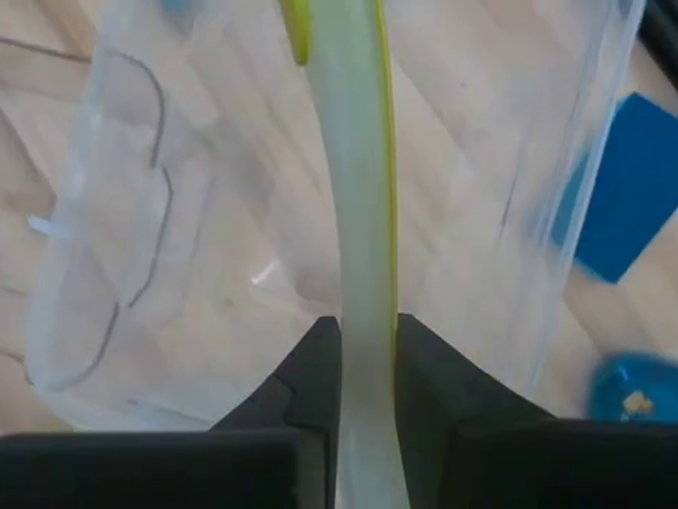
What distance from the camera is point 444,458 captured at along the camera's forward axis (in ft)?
0.220

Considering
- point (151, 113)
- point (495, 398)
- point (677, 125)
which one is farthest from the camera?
point (151, 113)

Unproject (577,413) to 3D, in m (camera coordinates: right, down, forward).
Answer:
(0.155, 0.103, 0.303)

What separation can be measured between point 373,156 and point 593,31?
0.283 m

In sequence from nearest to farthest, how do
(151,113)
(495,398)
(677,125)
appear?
1. (495,398)
2. (677,125)
3. (151,113)

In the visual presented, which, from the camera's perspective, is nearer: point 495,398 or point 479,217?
point 495,398

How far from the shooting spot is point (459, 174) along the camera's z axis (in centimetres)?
30.9

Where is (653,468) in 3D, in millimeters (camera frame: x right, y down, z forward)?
(25, 17, 37)

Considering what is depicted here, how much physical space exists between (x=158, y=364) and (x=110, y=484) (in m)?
0.314

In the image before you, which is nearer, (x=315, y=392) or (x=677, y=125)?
(x=315, y=392)

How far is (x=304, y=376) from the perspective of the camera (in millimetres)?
73

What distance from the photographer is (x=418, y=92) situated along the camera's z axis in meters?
0.310

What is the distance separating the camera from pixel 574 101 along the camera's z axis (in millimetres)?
304

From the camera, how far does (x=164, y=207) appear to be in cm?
32.2

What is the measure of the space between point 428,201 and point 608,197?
10.9cm

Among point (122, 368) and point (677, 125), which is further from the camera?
point (122, 368)

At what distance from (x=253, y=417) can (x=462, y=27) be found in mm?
317

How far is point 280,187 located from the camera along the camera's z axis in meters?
0.317

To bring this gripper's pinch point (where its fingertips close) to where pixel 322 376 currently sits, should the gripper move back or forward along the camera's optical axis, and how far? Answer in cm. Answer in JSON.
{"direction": "back", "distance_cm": 3.6}

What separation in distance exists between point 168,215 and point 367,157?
25.3 cm

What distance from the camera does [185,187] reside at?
12.65 inches

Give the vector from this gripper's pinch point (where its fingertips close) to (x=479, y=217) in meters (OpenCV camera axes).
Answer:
(0.087, -0.044, 0.198)

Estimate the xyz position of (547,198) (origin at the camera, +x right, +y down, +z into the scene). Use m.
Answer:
(0.135, -0.036, 0.305)

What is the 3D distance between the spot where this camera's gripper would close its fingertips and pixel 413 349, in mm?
25

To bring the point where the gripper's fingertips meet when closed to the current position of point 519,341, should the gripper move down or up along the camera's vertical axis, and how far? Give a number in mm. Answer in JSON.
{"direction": "down", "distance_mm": 37}

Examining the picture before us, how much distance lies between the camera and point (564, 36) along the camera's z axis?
0.305 m

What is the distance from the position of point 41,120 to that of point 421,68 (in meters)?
0.277
